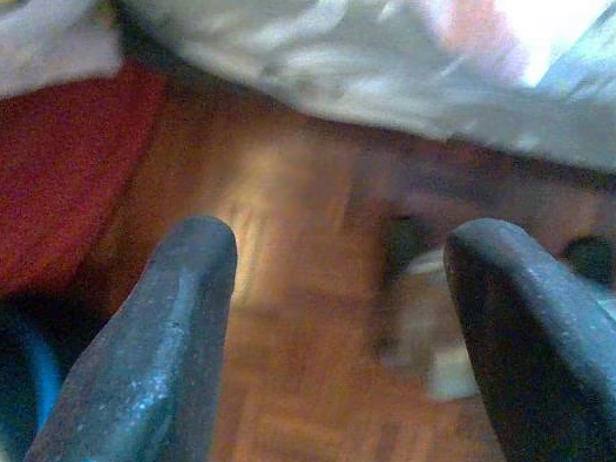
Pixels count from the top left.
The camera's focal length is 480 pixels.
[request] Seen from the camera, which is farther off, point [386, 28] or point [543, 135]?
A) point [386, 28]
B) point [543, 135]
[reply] B
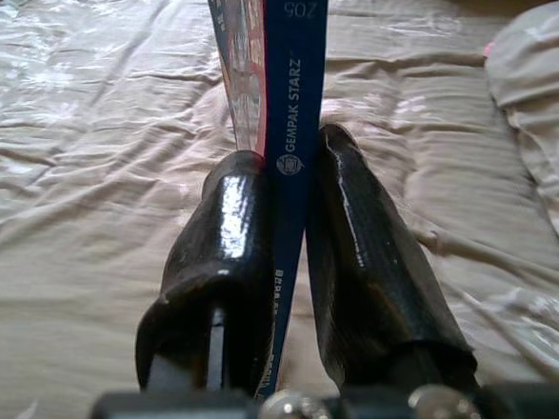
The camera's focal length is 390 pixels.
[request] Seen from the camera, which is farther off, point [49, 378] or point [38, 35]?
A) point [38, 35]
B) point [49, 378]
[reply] A
